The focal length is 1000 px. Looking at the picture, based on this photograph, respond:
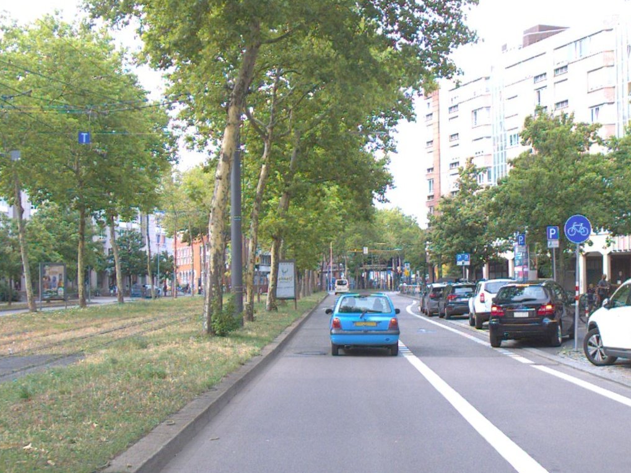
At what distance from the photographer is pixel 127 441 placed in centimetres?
846

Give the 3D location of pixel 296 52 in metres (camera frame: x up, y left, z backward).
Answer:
(5.78, 0.62, -33.28)

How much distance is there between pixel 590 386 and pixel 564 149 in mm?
28734

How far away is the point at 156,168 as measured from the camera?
73049mm

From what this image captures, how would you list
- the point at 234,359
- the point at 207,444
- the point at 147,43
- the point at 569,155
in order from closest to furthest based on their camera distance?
the point at 207,444
the point at 234,359
the point at 147,43
the point at 569,155

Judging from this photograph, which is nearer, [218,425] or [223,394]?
[218,425]

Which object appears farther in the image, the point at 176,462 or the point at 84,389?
the point at 84,389

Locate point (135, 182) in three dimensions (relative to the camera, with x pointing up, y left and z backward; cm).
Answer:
(301, 1065, -5985)

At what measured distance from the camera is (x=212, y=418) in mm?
11301

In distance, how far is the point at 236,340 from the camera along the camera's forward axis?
938 inches

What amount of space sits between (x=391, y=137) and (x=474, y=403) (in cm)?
3699

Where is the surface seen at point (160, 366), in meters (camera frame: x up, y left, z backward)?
(-2.06, 2.58, -16.71)

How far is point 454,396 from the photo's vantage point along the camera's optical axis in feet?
45.1

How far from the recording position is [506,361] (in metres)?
20.7

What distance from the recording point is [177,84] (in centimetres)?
3800

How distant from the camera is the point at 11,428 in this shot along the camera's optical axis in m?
9.48

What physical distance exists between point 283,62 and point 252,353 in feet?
47.6

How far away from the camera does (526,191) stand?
120 ft

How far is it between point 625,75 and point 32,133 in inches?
1796

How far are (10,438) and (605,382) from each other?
1012 centimetres

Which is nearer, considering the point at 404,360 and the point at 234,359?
the point at 234,359

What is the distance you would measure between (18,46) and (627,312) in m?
40.2

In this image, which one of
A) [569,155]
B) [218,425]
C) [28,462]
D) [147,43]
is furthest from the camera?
[569,155]
